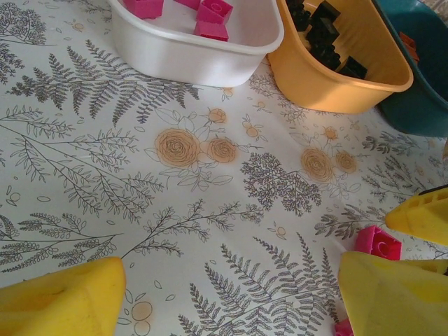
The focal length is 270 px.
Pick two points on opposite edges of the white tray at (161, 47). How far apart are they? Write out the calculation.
Physical size ≈ 15.0 cm
Edge pixels: (115, 43), (279, 43)
Size in pixels = 279 − 115 = 164 px
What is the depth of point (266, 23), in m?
0.28
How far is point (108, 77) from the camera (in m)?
0.25
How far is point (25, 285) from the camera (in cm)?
7.2
